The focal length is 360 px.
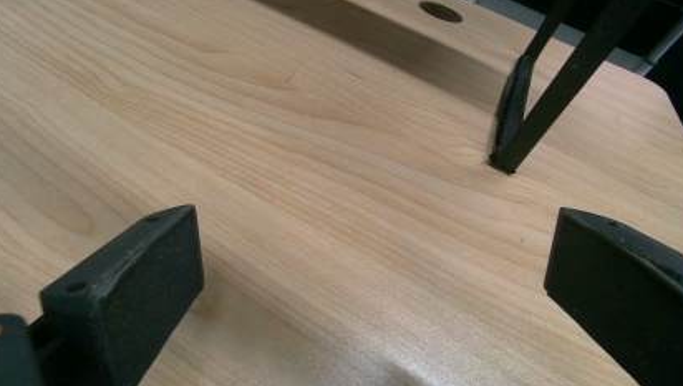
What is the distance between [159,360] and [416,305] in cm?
8.6

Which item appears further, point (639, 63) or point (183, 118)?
point (639, 63)

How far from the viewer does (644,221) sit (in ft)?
0.68

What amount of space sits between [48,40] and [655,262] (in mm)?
261

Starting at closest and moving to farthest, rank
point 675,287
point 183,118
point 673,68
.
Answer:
point 675,287 → point 183,118 → point 673,68

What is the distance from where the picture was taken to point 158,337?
70 mm

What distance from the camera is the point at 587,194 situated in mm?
211

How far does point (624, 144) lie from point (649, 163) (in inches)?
0.81

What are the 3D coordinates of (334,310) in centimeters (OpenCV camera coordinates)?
(-0.3, 4.1, 12.5)

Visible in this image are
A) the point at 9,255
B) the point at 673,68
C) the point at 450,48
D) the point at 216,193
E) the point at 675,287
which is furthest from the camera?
the point at 673,68

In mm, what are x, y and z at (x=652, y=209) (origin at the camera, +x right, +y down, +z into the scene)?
(189, 10, 218)

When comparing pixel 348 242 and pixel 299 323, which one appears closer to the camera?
pixel 299 323

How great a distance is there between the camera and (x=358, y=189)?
0.17m

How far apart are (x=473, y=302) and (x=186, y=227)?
11.2 cm

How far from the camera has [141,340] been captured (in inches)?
2.52

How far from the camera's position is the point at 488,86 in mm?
281

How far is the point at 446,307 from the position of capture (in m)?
0.14

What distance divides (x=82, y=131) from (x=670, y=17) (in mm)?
1557

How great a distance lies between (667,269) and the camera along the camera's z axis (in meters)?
0.06

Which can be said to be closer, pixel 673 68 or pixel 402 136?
pixel 402 136

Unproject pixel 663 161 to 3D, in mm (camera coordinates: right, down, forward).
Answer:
(241, -24, 267)

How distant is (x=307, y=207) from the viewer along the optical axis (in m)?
0.15

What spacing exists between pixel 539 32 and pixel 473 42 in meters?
0.06
